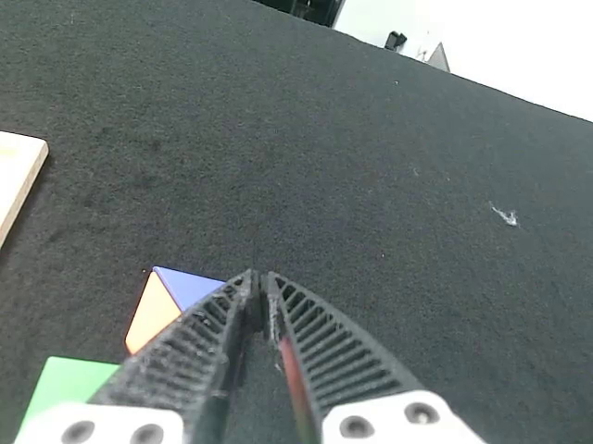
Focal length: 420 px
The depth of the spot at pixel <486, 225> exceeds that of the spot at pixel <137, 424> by 0.20 metres.
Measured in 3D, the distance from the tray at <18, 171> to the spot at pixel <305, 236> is 0.15 metres.
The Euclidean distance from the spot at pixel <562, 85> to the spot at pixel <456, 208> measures 0.56 metres.
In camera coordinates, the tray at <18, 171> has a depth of 0.21 metres.
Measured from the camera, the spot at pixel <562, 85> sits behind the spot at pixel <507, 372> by 0.47 metres.
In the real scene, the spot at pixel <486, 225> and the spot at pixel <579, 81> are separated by 0.55 metres, point to point.
